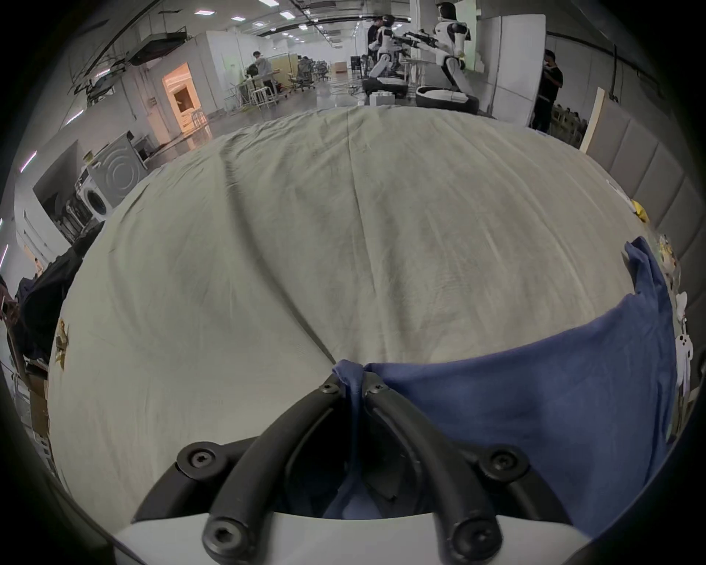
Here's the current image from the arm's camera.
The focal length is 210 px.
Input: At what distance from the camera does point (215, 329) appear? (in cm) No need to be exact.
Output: Around 13 cm.
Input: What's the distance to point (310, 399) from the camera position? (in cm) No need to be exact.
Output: It's 8 cm away.
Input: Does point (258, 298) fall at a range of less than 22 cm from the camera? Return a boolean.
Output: true
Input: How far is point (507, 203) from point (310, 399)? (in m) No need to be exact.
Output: About 0.26 m.
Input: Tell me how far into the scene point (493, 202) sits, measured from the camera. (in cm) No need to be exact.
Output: 19 cm or so.
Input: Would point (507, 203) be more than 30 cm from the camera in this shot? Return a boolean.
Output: false
